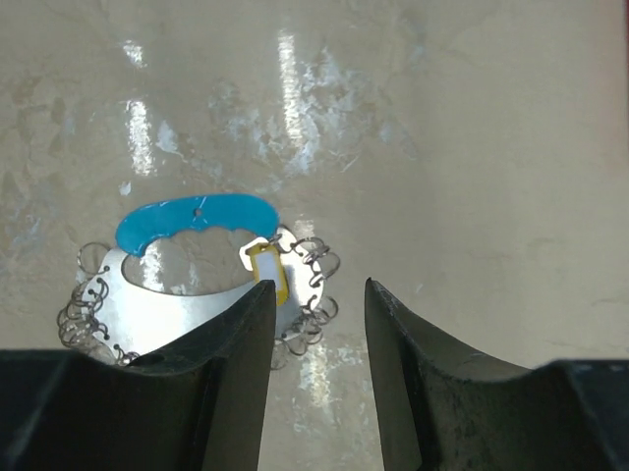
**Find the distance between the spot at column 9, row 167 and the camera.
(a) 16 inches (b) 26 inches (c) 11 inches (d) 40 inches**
c

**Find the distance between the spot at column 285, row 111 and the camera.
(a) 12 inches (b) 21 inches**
a

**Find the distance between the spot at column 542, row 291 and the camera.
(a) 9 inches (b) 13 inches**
b

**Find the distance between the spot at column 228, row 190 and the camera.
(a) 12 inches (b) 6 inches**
a

